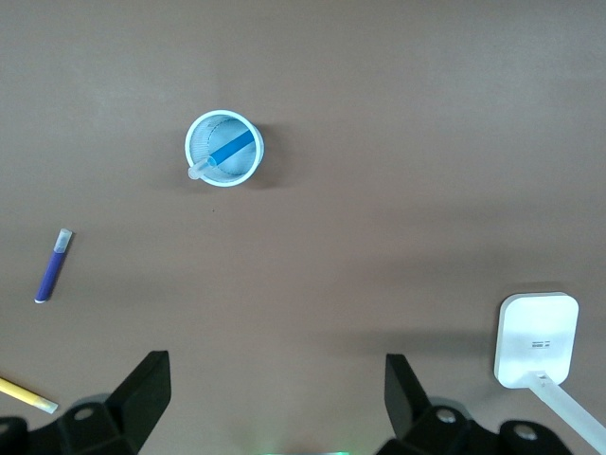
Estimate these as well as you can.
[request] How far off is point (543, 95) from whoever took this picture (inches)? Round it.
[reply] roughly 20 inches
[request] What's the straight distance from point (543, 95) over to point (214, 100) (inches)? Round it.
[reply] roughly 18 inches
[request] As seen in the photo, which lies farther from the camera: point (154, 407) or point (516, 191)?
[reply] point (516, 191)
